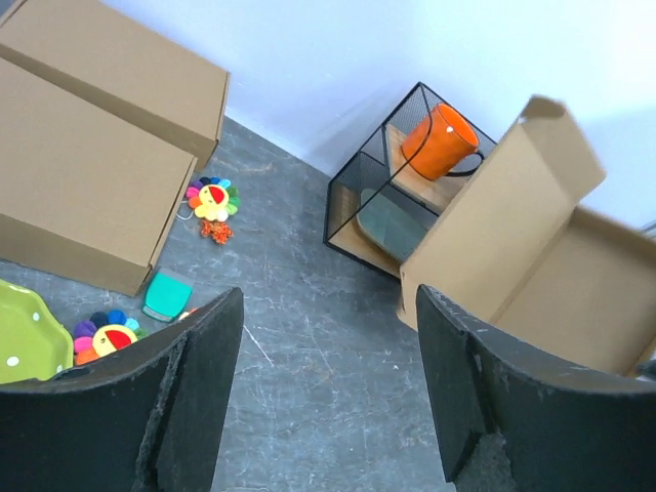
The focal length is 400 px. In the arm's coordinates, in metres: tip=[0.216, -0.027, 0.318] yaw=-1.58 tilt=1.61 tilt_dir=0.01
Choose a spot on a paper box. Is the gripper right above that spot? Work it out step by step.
Paper box: at (92, 185)
Going straight down, the gripper lands at: (119, 470)
Gap right in the image ~ -0.119 m
Gap up in the image ~ 0.228 m
Image right, in the arm's axes = (cos(yaw), sin(yaw)) = (cos(-1.58), sin(-1.58)) = (-0.009, -1.000)
Image up, in the arm's axes = (-sin(yaw), cos(yaw)) = (1.000, -0.009)
Move = gap right * image right + gap up * image up = -0.119 * (-0.009, -1.000) + 0.228 * (1.000, -0.009) = (0.229, 0.117) m
New position = tip + move = (0.216, -0.027) + (0.229, 0.117) = (0.445, 0.090) m
Distance to move = sqrt(0.229**2 + 0.117**2) = 0.257 m
Lined up (within 0.02 m)? 0.257 >= 0.02, so no
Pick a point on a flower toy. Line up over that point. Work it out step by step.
Flower toy: at (212, 197)
Going straight down, the gripper lands at: (119, 470)
Gap right in the image ~ 0.004 m
Gap up in the image ~ 0.329 m
Image right, in the arm's axes = (cos(yaw), sin(yaw)) = (cos(-1.58), sin(-1.58)) = (-0.009, -1.000)
Image up, in the arm's axes = (-sin(yaw), cos(yaw)) = (1.000, -0.009)
Move = gap right * image right + gap up * image up = 0.004 * (-0.009, -1.000) + 0.329 * (1.000, -0.009) = (0.329, -0.007) m
New position = tip + move = (0.216, -0.027) + (0.329, -0.007) = (0.545, -0.034) m
Distance to move = sqrt(0.329**2 + (-0.007)**2) = 0.329 m
Lined up before moving (within 0.02 m)? 0.329 >= 0.02, so no
